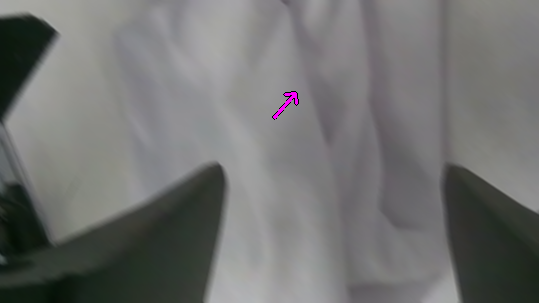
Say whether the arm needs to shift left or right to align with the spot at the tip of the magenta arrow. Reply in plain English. With the gripper as reference, the spot at the tip of the magenta arrow sits to the left.
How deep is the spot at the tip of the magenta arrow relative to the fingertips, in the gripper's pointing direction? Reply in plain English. Ignoring sideways offset, the spot at the tip of the magenta arrow is ahead of the fingertips along the gripper's axis by 4.9 cm.
